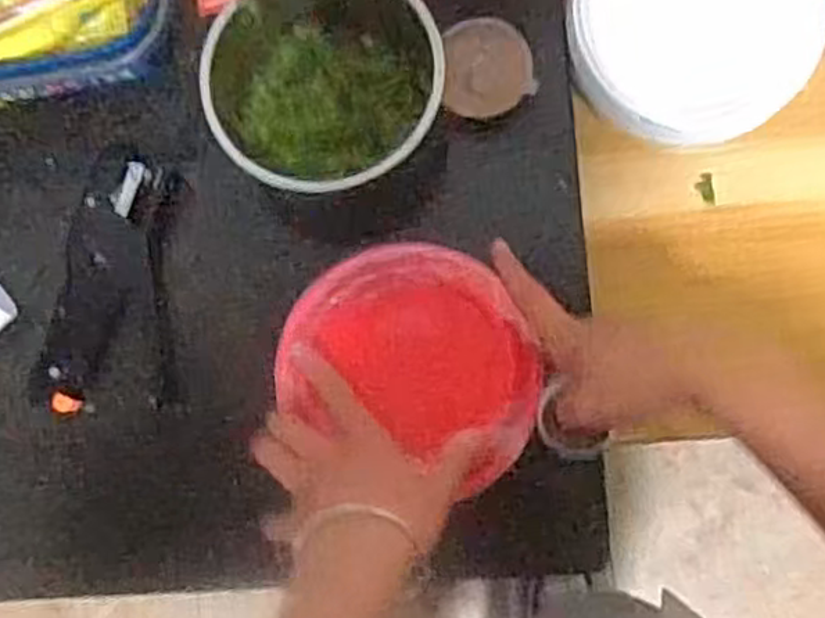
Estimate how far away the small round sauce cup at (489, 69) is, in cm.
61.3
